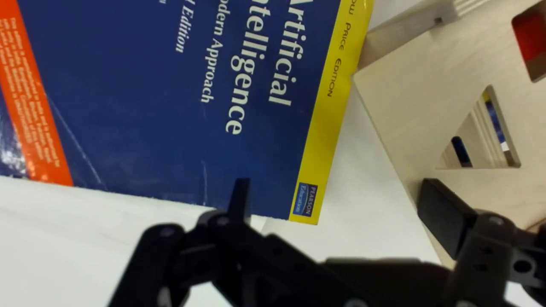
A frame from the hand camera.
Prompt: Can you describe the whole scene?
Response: A blue textbook with yellow and orange bands lies on a white surface. To its right is a pale, wooden-looking piece with cut-out openings, and the black jaws of a gripper reach in from the bottom of the view.

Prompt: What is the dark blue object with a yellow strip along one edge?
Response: It is a book about artificial intelligence.

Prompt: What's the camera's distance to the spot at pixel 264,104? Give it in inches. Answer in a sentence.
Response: The camera is separated from the spot at pixel 264,104 by 9.1 inches.

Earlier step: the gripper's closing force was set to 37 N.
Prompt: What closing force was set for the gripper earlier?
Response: The closing force was set to 37 N.

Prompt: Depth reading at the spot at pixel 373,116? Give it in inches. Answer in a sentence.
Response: The range from the camera to the spot at pixel 373,116 is 6.1 inches.

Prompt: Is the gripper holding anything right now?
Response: No, the gripper's jaws are open and nothing is held between them.

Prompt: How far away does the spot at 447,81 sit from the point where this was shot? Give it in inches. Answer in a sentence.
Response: The range from the camera to the spot at 447,81 is 6.0 inches.

